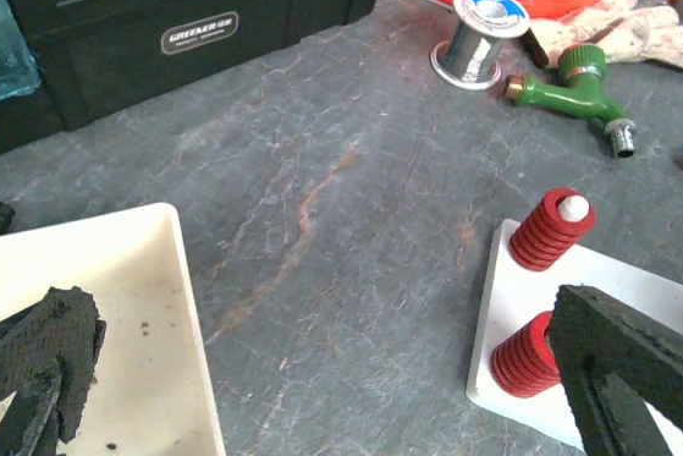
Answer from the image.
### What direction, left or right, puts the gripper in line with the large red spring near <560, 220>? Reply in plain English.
From what I can see, right.

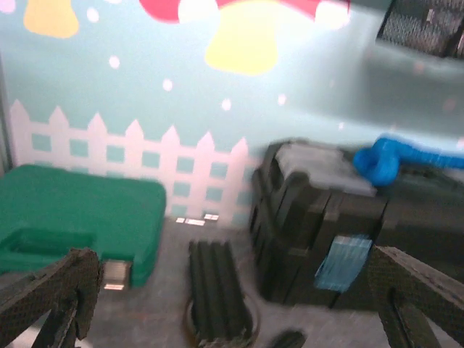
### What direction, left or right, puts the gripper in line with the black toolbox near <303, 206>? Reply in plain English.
From what I can see, right.

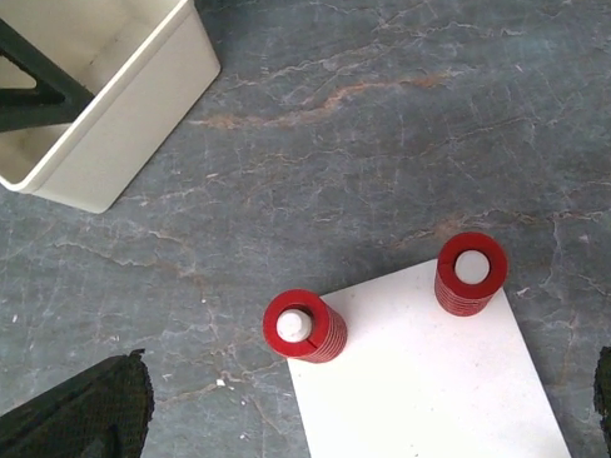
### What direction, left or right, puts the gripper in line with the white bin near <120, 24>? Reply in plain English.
From what I can see, left.

